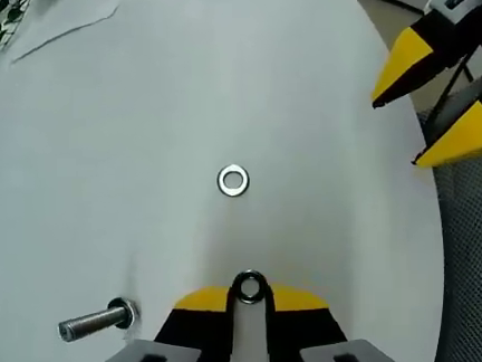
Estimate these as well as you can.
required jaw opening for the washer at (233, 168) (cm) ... 2
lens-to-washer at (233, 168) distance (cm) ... 15
